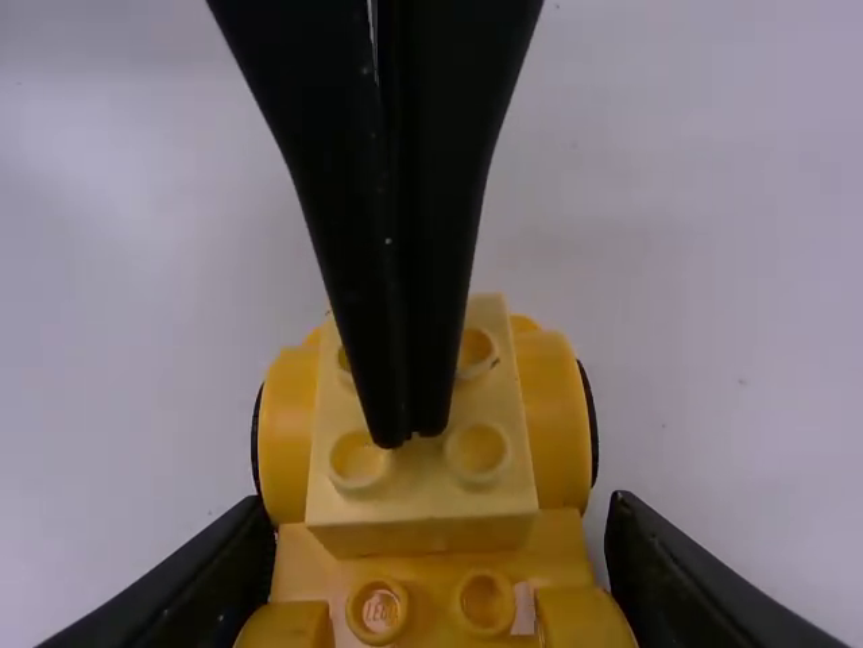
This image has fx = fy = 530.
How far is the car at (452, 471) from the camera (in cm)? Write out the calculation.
Physical size ≈ 5.5 cm
Edge pixels: (255, 471), (595, 471)
Size in pixels = 595 - 255 = 340 px
Depth = focal length · physical size / size in pixels = 530 · 5.5 / 340 = 8.6 cm
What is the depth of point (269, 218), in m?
0.161
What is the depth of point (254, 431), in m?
0.092
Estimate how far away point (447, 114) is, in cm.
5.0
